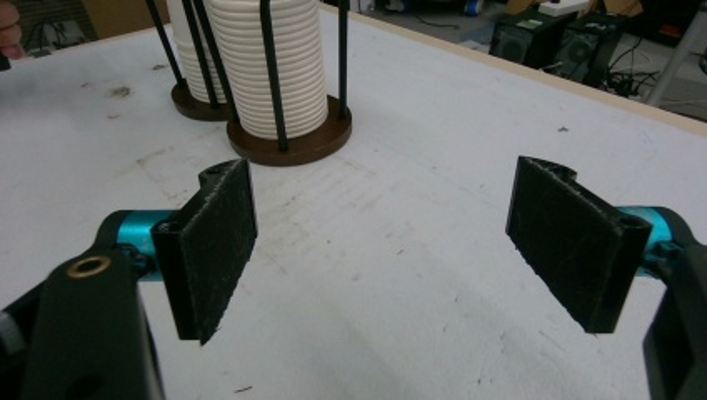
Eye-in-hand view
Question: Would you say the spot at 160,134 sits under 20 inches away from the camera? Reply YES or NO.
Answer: YES.

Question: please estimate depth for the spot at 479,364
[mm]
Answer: 171 millimeters.

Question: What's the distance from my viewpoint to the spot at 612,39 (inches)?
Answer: 59.4 inches.

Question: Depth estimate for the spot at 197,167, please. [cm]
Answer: 28.5 centimeters.

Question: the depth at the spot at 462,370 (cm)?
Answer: 16.9 centimeters.

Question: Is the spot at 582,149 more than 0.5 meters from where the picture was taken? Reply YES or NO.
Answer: NO.

